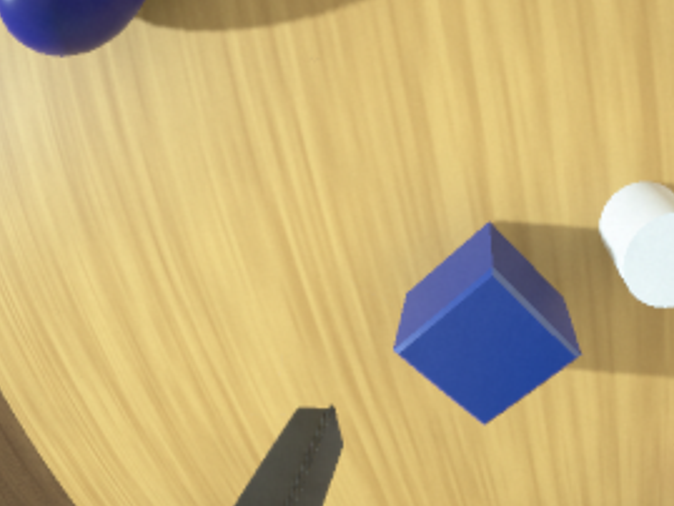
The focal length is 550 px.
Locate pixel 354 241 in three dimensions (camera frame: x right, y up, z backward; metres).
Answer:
(0.005, 0.003, -0.152)

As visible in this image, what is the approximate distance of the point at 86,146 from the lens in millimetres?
161

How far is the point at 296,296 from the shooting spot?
16.3 cm

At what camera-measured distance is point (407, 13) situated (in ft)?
0.411

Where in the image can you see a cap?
(660, 244)

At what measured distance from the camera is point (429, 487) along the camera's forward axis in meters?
0.183

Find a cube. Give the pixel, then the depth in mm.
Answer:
[487, 326], 118 mm

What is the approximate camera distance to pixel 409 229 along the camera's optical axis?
0.481 feet

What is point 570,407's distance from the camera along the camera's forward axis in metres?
0.157

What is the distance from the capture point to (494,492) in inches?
7.03

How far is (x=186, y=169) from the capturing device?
0.510ft
